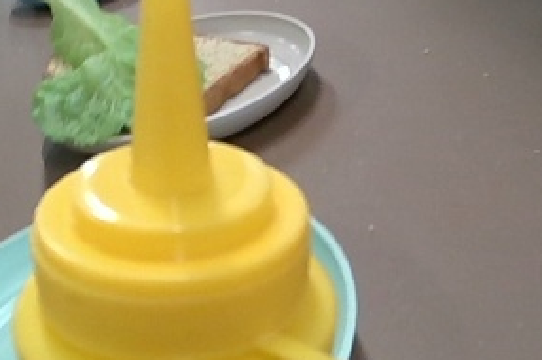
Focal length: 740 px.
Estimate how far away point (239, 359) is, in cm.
8.6
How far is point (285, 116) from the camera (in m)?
0.47
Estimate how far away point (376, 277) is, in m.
0.32
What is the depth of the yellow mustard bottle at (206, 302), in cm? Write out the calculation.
Real span ≈ 3.7 cm
Edge pixels: (35, 269), (333, 327)
Apparent span = √((333 − 35)² + (327 − 269)²) = 304 px
Depth = focal length × real span / apparent span = 740 × 3.7 / 304 = 9.0 cm
